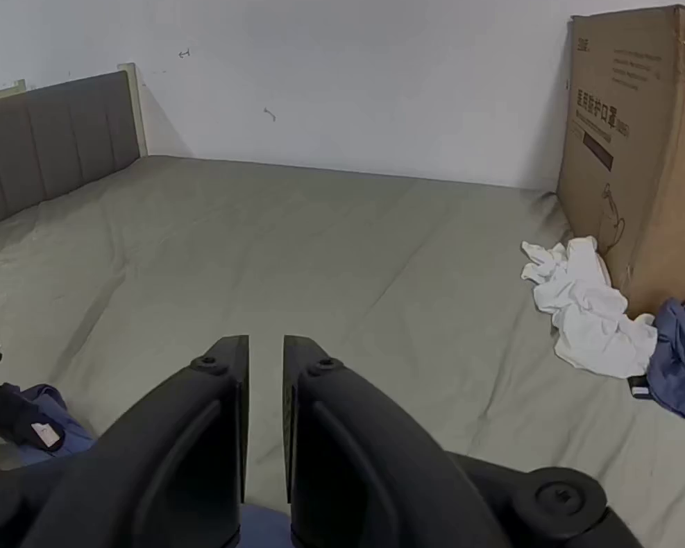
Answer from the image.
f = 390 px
The distance from the camera to the spot at 152,223 comes out to 872 mm.
The distance from the camera to the spot at 408,107 comes out to 1066 mm.
The distance from the camera to the spot at 264,353 comes out to 546 mm.
The distance from the camera to the spot at 396,293 comes out to 668 mm.
The distance from the camera to the spot at 139,272 comes out to 693 mm.
The distance from the camera to the spot at 54,475 comes out to 54 mm.
Looking through the camera, the spot at 246,146 is about 1283 mm away.
In the real scene, the spot at 54,475 and the spot at 246,146 are separated by 1348 mm, point to point.
